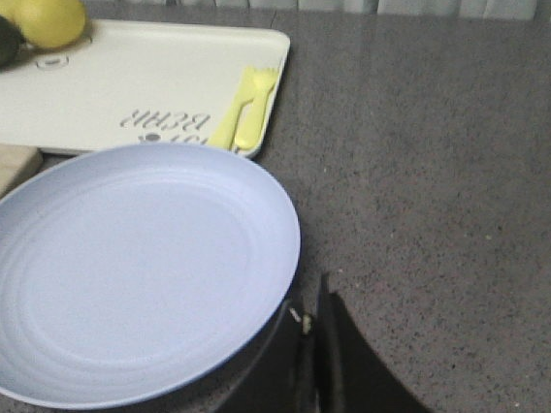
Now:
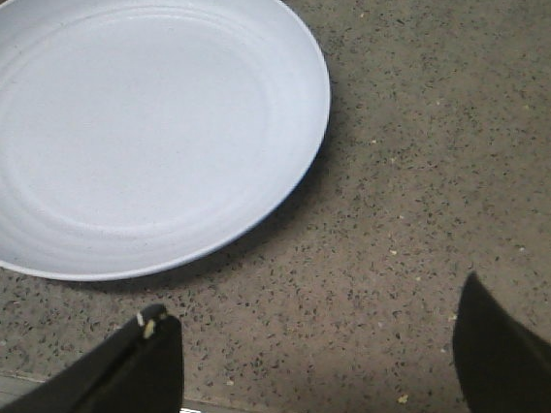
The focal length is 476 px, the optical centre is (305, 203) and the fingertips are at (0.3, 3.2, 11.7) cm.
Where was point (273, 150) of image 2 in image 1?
[254, 283]
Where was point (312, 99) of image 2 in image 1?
[286, 239]
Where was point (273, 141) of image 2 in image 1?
[254, 275]
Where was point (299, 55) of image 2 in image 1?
[274, 205]
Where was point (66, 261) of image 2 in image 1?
[75, 393]
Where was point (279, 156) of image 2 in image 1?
[260, 288]
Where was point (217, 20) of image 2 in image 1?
[207, 182]
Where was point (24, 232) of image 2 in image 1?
[37, 370]
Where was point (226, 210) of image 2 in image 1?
[215, 339]
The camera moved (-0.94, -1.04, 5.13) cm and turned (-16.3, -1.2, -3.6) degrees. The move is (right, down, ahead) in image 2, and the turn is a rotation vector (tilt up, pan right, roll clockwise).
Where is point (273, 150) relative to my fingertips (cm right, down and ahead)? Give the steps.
In image 1: (254, 283)
Lens distortion: small
With the camera's turn undone = (254, 283) rotated by (16.3, 1.2, 3.6) degrees = (264, 144)
Shift in x = 264 - 273 = -9 px, too small to triangulate
Estimated depth: about 27.6 cm
Right of the camera = (x - centre x) * depth / focal length = (273 - 305) * 27.6 / 476 = -1.9 cm
Down from the camera = (y - centre y) * depth / focal length = (150 - 203) * 27.6 / 476 = -3.1 cm
Offset = (right, down, depth) - fingertips = (-1.9, -3.1, 27.6) - (0.3, 3.2, 11.7) = (-2.2, -6.3, 15.9) cm
Between the fingers? no
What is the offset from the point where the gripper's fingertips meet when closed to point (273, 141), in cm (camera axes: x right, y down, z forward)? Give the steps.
In image 1: (254, 275)
Lens distortion: small
With the camera's turn undone = (254, 275) rotated by (16.3, 1.2, 3.6) degrees = (264, 136)
Shift in x = 264 - 273 = -9 px, too small to triangulate
Estimated depth: about 28.0 cm
Right of the camera = (x - centre x) * depth / focal length = (273 - 305) * 28.0 / 476 = -1.9 cm
Down from the camera = (y - centre y) * depth / focal length = (141 - 203) * 28.0 / 476 = -3.6 cm
Offset = (right, down, depth) - fingertips = (-1.9, -3.6, 28.0) - (0.3, 3.2, 11.7) = (-2.2, -6.8, 16.3) cm
Between the fingers? no
